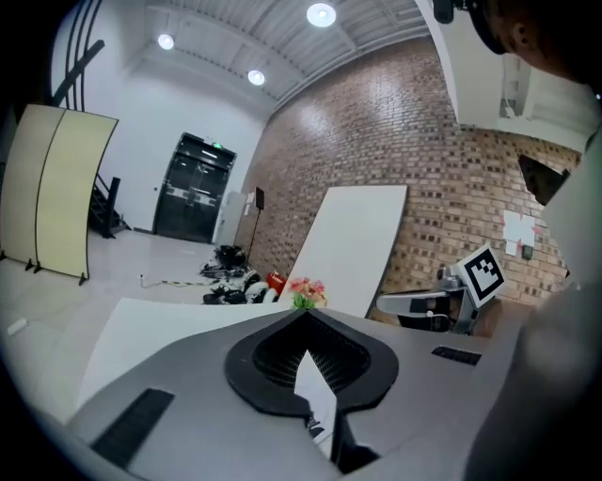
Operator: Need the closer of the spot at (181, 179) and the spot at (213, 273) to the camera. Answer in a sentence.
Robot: I'd say the spot at (213, 273).
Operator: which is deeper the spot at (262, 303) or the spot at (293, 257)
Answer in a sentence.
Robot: That would be the spot at (293, 257).
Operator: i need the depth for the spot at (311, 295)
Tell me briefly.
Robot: Somewhere near 0.54 m.
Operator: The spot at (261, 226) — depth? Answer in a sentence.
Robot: The spot at (261, 226) sits about 2.88 m away.
